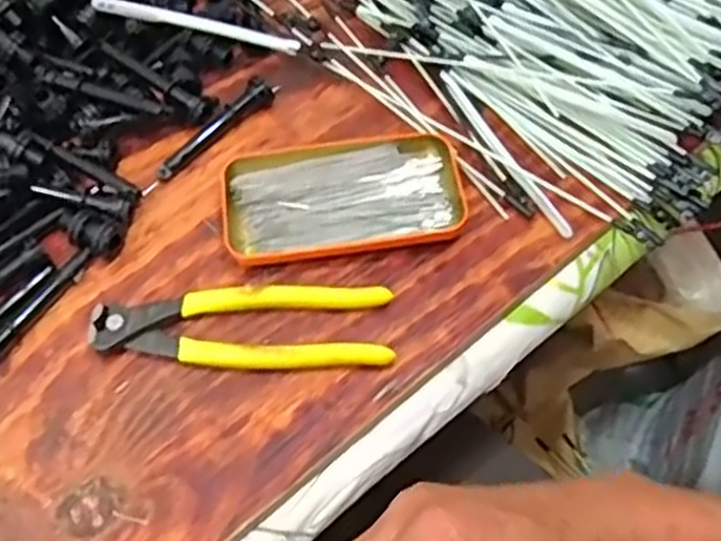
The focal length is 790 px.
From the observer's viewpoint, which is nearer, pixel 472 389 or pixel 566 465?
pixel 472 389

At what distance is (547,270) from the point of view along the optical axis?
472mm

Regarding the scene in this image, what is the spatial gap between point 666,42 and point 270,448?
13.46 inches

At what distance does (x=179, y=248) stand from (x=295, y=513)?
0.17 metres

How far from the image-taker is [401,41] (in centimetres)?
54.9

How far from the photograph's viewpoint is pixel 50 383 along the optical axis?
440mm

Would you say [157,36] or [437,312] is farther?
[157,36]

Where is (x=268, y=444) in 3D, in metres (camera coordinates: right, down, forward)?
(-0.048, 0.090, 0.420)

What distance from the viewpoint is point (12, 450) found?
0.42m

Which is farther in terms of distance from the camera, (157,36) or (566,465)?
(566,465)

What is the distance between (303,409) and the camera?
427mm

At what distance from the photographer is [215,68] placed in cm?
55.4

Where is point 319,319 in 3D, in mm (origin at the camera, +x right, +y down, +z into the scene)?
(-24, 28, 454)

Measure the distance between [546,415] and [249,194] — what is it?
58.1 cm

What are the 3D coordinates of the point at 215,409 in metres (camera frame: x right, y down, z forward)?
(-0.078, 0.073, 0.430)

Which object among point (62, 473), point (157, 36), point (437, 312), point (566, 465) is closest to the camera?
point (62, 473)

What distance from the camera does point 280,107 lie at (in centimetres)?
54.1

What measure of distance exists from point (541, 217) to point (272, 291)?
171 mm

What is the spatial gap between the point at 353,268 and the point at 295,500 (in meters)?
0.13

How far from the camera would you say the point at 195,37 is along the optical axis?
545 millimetres

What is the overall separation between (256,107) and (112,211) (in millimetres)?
122

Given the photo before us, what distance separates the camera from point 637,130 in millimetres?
495

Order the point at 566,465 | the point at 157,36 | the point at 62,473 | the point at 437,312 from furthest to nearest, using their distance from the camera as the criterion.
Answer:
the point at 566,465, the point at 157,36, the point at 437,312, the point at 62,473
